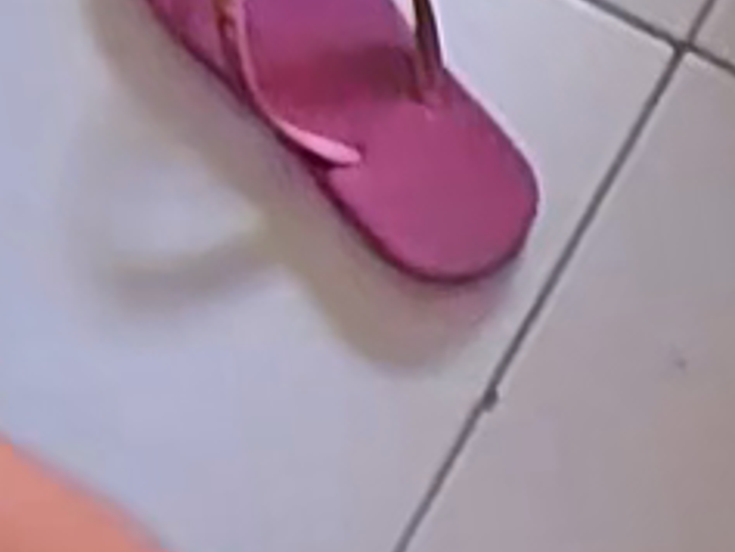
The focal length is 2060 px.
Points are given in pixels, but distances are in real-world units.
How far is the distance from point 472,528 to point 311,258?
5.03 inches

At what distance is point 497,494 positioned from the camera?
0.823m

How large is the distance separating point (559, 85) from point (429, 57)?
0.185ft

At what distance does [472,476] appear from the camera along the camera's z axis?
32.41 inches

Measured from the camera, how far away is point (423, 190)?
0.842m

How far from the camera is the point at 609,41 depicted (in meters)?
0.868

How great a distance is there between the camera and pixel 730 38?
0.881m

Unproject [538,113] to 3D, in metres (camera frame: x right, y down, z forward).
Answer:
(0.071, -0.068, 0.855)

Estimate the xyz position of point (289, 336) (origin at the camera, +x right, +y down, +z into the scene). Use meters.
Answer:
(-0.031, 0.024, 0.840)

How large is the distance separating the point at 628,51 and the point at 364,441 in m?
0.200

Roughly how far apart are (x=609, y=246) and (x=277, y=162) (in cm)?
14.1

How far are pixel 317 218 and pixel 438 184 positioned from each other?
5.2cm

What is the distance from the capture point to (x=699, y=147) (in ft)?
2.827

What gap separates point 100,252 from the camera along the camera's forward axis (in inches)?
33.26

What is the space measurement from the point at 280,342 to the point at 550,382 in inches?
4.35

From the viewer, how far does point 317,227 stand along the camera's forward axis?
2.778 feet

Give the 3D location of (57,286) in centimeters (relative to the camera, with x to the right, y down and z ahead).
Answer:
(-12.5, 0.4, 84.2)

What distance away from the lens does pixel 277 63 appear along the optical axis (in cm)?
85.0
